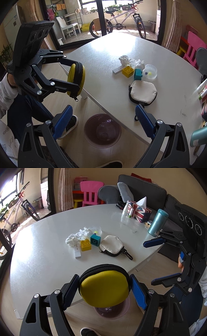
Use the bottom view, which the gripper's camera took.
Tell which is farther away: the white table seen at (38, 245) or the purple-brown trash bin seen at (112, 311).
Of the white table seen at (38, 245) and the purple-brown trash bin seen at (112, 311), the more distant from the viewpoint is the purple-brown trash bin.
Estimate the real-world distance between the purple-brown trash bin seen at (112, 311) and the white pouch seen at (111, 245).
The segment joining the purple-brown trash bin seen at (112, 311) and the white pouch seen at (111, 245) has a length of 20.1 inches.
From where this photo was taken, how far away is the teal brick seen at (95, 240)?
The camera depth at the teal brick seen at (95, 240) is 10.4 inches.
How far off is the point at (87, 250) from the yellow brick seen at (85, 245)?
In the real scene, the yellow brick seen at (85, 245) and the point at (87, 250) are separated by 0.8 inches, point to point.
